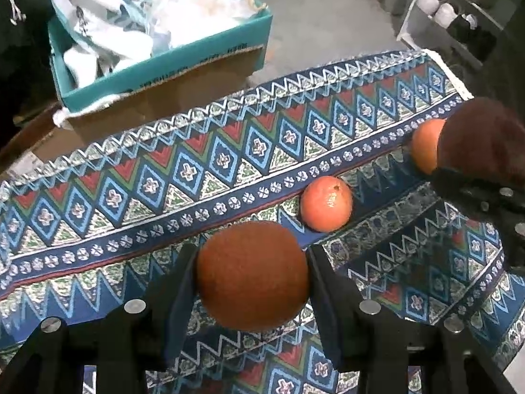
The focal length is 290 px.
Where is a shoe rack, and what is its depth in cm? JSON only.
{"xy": [468, 57], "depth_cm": 76.4}
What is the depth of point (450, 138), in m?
0.126
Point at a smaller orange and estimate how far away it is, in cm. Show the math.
Pixel: (327, 199)
Opposite edges: (326, 176), (326, 232)
Apparent span = 232 - 176 = 56 px
Actual span: about 4.6 cm
Depth = focal length * actual span / apparent span = 290 * 4.6 / 56 = 23.8 cm
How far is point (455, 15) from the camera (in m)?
0.724
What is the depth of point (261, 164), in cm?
27.5
